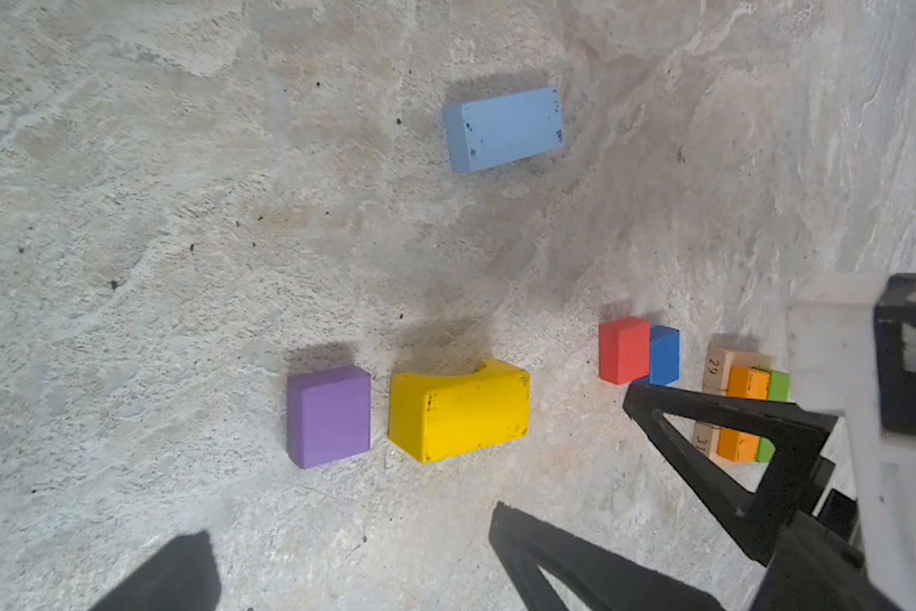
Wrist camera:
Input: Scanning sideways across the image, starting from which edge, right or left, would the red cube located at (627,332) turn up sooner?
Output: right
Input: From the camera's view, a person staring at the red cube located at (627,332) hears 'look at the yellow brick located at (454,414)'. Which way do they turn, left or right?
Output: left
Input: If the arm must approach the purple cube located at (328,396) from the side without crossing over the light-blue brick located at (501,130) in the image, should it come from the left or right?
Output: left
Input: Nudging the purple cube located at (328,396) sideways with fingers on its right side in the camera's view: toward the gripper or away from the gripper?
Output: away from the gripper
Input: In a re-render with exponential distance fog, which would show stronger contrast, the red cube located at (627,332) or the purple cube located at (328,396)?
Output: the purple cube
